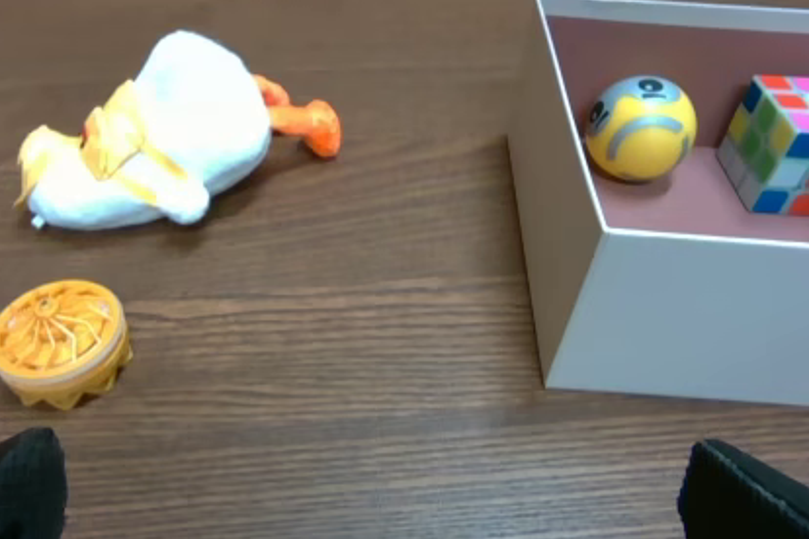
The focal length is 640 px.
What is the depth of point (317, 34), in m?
0.499
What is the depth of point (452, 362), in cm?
27.7
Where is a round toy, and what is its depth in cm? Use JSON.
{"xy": [641, 118], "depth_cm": 33.4}
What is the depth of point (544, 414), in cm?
26.0
